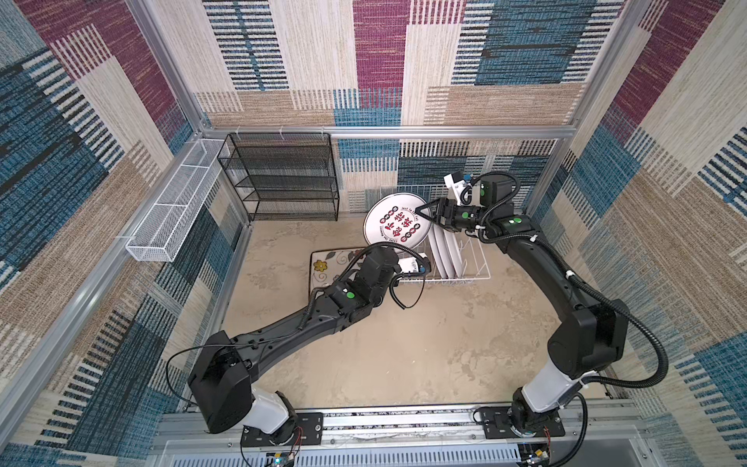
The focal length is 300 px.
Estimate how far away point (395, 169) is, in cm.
111.3
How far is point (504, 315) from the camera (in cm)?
94.6
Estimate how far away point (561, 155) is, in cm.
103.3
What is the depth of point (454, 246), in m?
0.930
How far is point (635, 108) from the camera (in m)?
0.740
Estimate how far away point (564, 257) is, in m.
1.048
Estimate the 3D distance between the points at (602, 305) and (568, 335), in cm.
7.3
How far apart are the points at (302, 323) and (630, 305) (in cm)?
84.1
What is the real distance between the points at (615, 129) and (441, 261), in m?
0.595
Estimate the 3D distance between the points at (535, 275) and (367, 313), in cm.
32.8
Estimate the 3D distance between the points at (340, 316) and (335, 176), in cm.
66.2
